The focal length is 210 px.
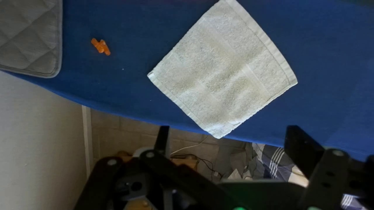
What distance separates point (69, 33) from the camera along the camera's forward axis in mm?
415

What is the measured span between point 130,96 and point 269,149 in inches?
28.77

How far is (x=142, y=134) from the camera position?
160.4 centimetres

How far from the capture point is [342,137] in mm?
515

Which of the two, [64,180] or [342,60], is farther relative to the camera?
[64,180]

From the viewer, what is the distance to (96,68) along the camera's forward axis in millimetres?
444

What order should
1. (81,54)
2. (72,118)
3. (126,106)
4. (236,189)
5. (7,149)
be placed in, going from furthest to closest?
(72,118) → (7,149) → (126,106) → (81,54) → (236,189)

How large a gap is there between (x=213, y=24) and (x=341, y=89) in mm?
316

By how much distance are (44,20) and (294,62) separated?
0.495 meters

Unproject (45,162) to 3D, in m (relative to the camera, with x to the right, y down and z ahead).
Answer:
(-0.731, 0.284, 1.095)

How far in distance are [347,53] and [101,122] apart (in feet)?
4.915

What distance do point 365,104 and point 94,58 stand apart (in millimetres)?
599

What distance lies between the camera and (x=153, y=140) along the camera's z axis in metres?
1.620

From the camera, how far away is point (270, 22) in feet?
1.352

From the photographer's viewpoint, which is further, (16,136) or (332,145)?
(16,136)

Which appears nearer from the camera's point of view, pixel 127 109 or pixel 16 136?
pixel 127 109

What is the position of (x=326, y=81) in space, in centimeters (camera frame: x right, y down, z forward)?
(29.8, -5.4, 46.2)

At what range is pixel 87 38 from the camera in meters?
0.420

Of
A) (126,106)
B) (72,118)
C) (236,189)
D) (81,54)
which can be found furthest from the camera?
(72,118)

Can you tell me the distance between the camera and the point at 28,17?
396mm

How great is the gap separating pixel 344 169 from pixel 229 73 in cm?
36.5

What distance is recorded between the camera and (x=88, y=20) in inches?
16.00

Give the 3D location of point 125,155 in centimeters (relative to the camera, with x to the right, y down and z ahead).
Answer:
(-49.3, 38.6, 167.0)
